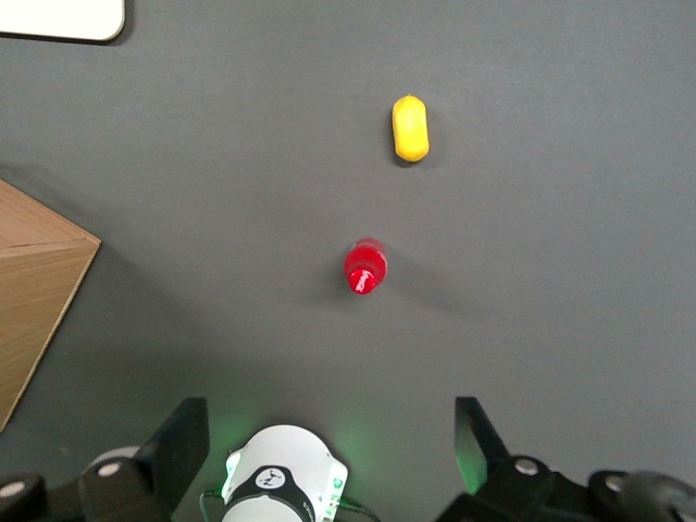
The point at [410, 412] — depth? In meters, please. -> 0.640
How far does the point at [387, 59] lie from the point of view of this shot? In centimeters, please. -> 56.2
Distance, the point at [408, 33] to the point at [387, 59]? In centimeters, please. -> 4.3
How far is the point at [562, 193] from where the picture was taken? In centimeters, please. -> 57.9
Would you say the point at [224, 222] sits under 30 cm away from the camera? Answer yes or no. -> no
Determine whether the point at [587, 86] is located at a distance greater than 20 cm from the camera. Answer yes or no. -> yes
